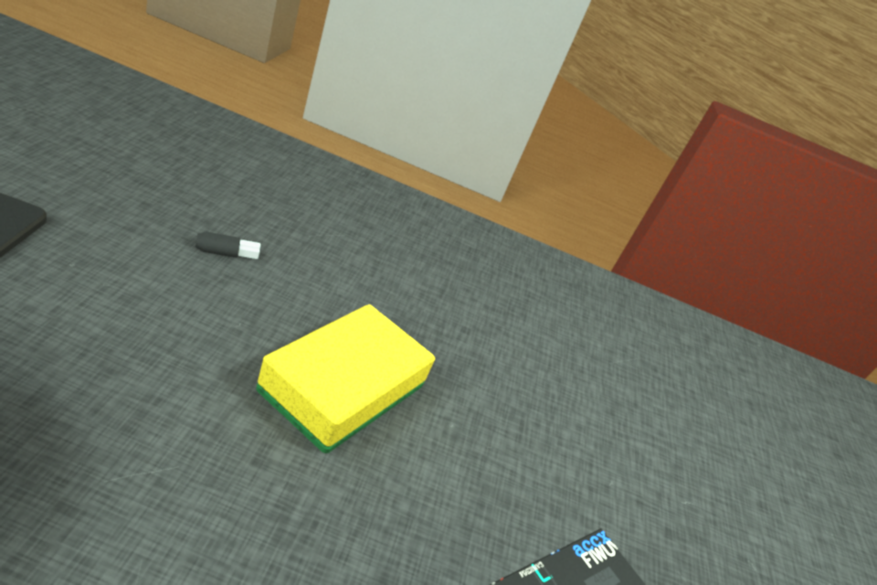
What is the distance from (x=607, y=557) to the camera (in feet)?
1.075

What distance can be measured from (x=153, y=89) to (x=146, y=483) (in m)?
0.472

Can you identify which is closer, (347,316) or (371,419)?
(371,419)

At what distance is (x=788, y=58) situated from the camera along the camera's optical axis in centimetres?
322.3

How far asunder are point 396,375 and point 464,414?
6.6 cm

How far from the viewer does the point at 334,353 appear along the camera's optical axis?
43.0 centimetres

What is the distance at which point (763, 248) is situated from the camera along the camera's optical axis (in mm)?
1285

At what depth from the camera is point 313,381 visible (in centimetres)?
40.5

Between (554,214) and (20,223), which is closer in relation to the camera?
(20,223)

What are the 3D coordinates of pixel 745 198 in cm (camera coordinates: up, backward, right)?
(17.2, -124.3, 56.4)

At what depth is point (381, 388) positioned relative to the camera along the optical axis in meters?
0.420

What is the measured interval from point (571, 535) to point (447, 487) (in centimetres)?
8.3

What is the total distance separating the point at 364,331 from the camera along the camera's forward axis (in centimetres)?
45.6

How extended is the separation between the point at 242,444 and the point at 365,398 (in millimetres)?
75

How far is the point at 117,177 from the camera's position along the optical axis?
1.802ft

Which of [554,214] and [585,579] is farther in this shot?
[554,214]

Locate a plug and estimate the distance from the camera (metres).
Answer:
[227, 245], 0.510 metres

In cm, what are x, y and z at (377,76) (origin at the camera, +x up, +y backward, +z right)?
(78.7, -246.9, -22.1)
